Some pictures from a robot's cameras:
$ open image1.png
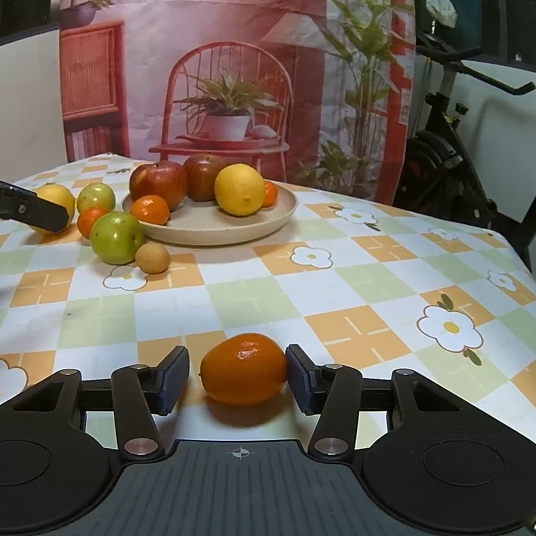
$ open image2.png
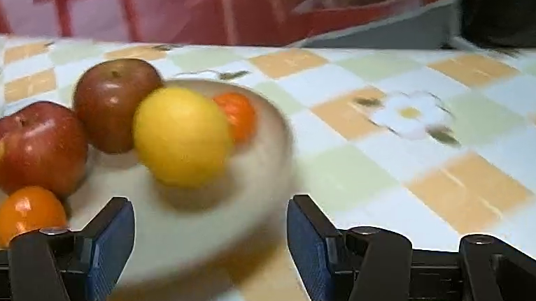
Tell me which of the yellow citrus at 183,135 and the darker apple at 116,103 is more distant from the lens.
The darker apple
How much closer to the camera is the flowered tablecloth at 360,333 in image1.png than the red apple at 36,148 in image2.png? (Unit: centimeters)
8.5 cm
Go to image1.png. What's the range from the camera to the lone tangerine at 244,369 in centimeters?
~12.7 cm
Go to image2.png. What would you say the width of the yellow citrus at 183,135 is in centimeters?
~5.7 cm
